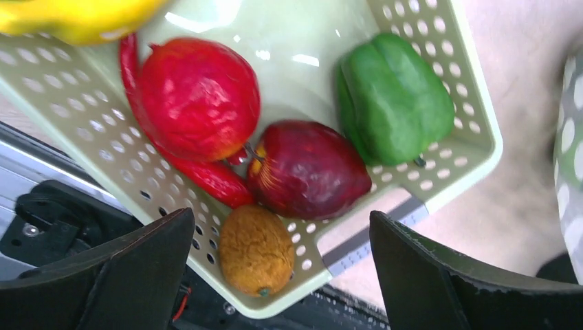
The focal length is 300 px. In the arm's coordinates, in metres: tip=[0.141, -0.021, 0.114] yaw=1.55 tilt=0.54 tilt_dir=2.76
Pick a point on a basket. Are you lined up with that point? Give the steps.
Basket: pixel (59, 78)
Where the gripper would land: (269, 183)
Offset right in the picture ≈ -0.112 m
Offset up in the picture ≈ 0.063 m
Picture right, in the arm's axes = (cos(yaw), sin(yaw)) = (cos(1.55), sin(1.55)) = (0.021, 1.000)
Picture up, in the arm's axes = (-sin(yaw), cos(yaw)) = (-1.000, 0.021)
Move = offset right × picture right + offset up × picture up = -0.112 × (0.021, 1.000) + 0.063 × (-1.000, 0.021) = (-0.065, -0.111) m
Target = tip + move = (0.141, -0.021) + (-0.065, -0.111) = (0.076, -0.132) m
Distance to move = √((-0.065)² + (-0.111)²) = 0.129 m
Lined up (within 0.02 m)? 0.129 ≥ 0.02, so no
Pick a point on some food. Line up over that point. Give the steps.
Food: pixel (256, 245)
Where the gripper would land: (269, 183)
Offset right in the picture ≈ -0.010 m
Offset up in the picture ≈ -0.038 m
Picture right, in the arm's axes = (cos(yaw), sin(yaw)) = (cos(1.55), sin(1.55)) = (0.021, 1.000)
Picture up, in the arm's axes = (-sin(yaw), cos(yaw)) = (-1.000, 0.021)
Move = offset right × picture right + offset up × picture up = -0.010 × (0.021, 1.000) + (-0.038) × (-1.000, 0.021) = (0.038, -0.011) m
Target = tip + move = (0.141, -0.021) + (0.038, -0.011) = (0.179, -0.032) m
Distance to move = √(0.038² + (-0.011)²) = 0.040 m
Lined up already (within 0.02 m)? 0.040 ≥ 0.02, so no
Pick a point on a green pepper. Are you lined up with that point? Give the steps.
Green pepper: pixel (397, 111)
Where the gripper would land: (269, 183)
Offset right in the picture ≈ 0.081 m
Offset up in the picture ≈ 0.044 m
Picture right, in the arm's axes = (cos(yaw), sin(yaw)) = (cos(1.55), sin(1.55)) = (0.021, 1.000)
Picture up, in the arm's axes = (-sin(yaw), cos(yaw)) = (-1.000, 0.021)
Move = offset right × picture right + offset up × picture up = 0.081 × (0.021, 1.000) + 0.044 × (-1.000, 0.021) = (-0.042, 0.082) m
Target = tip + move = (0.141, -0.021) + (-0.042, 0.082) = (0.099, 0.061) m
Distance to move = √((-0.042)² + 0.082²) = 0.092 m
Lined up (within 0.02 m)? 0.092 ≥ 0.02, so no
